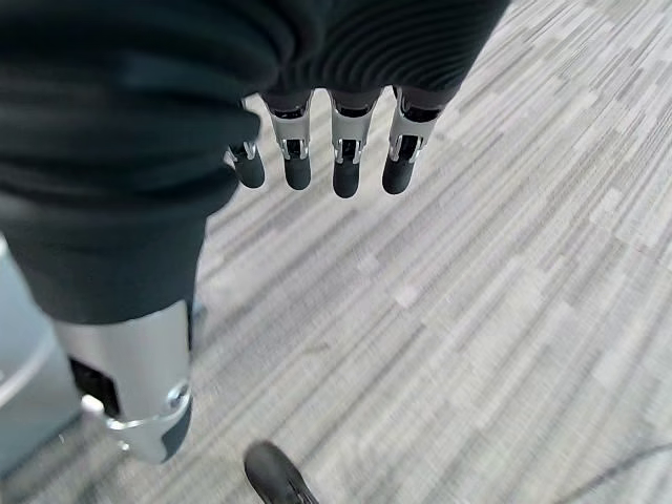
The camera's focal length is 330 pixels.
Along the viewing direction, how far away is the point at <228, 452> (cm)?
I'd estimate 53.5 cm.
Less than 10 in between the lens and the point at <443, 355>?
No.
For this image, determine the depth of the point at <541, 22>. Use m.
Depth: 0.992 m.
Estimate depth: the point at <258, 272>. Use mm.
664 mm or so.
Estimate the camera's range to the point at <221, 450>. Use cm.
That's 53.6 cm.
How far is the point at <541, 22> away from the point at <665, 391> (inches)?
About 41.3 in, straight-line.
